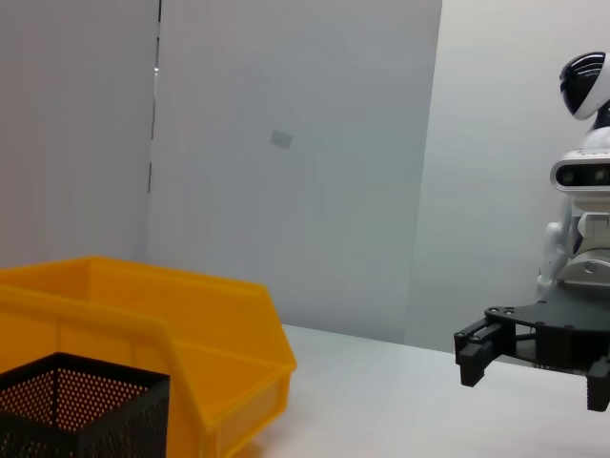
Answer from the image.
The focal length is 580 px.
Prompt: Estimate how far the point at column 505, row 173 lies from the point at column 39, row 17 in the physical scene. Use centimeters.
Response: 214 centimetres

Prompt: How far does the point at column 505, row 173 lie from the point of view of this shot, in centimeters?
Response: 241 centimetres

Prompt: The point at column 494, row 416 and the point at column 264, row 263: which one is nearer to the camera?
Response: The point at column 494, row 416

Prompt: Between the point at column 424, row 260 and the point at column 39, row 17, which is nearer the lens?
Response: The point at column 39, row 17

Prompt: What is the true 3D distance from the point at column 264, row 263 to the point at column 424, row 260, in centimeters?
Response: 181 centimetres

